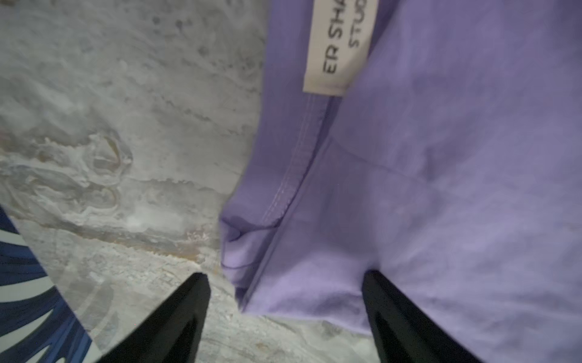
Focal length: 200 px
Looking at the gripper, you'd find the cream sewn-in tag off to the right in this shot.
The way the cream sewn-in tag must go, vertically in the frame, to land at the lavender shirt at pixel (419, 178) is down.
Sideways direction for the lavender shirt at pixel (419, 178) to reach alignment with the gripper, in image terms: left.
